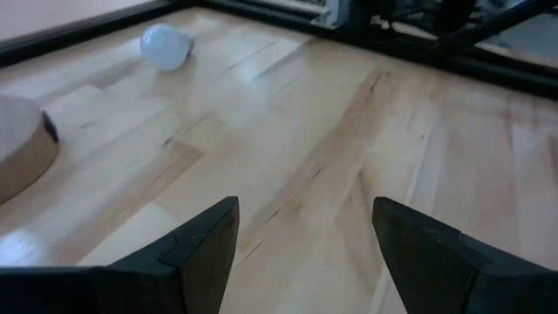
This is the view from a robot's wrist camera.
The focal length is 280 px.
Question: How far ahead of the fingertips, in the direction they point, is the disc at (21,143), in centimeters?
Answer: About 12.4 cm

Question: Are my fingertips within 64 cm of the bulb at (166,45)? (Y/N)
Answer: Y

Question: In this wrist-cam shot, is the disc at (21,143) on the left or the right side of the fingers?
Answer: Left

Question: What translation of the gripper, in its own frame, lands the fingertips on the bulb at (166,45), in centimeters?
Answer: Left 17.0 cm / up 7.1 cm / forward 32.0 cm

